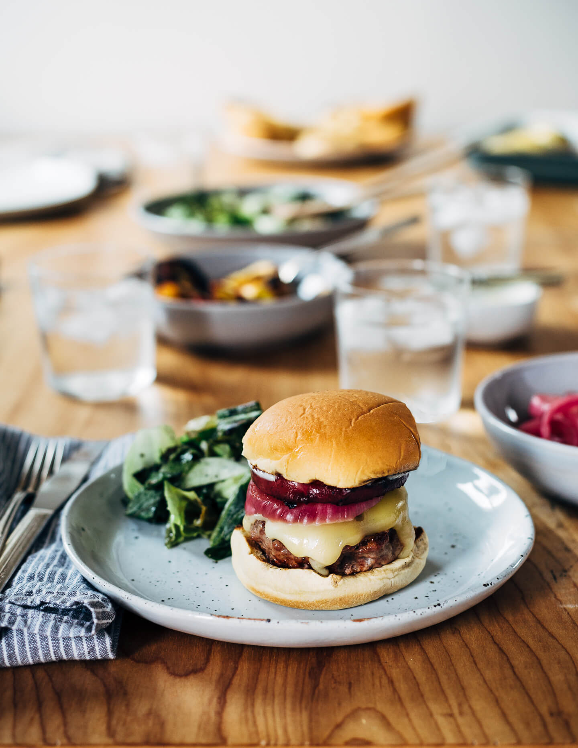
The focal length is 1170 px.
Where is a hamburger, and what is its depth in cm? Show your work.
Pixel: (330, 502)
Edge pixels: (310, 608), (349, 390)
Apparent size = √((349 - 310)² + (608 - 390)²) = 221 px
Physical size ≈ 11.8 cm
Distance = focal length × physical size / apparent size = 1170 × 11.8 / 221 = 62.5 cm
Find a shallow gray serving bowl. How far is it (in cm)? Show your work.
Pixel: (241, 234)
Edge pixels: (144, 227), (375, 209)
Apparent size = √((375 - 144)² + (227 - 209)²) = 232 px
Physical size ≈ 25.6 cm
Distance = focal length × physical size / apparent size = 1170 × 25.6 / 232 = 129.1 cm
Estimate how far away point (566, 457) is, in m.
0.681
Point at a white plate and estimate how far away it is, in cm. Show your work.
Pixel: (238, 616)
Edge pixels: (84, 574), (529, 548)
Apparent size = √((529 - 84)² + (574 - 548)²) = 446 px
Physical size ≈ 24.7 cm
Distance = focal length × physical size / apparent size = 1170 × 24.7 / 446 = 64.8 cm
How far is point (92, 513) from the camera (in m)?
0.692
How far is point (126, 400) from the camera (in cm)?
93.9
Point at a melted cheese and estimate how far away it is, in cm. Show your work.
Pixel: (342, 533)
Edge pixels: (246, 531), (409, 521)
Apparent size = √((409 - 246)² + (531 - 521)²) = 163 px
Physical size ≈ 8.7 cm
Distance = focal length × physical size / apparent size = 1170 × 8.7 / 163 = 62.4 cm
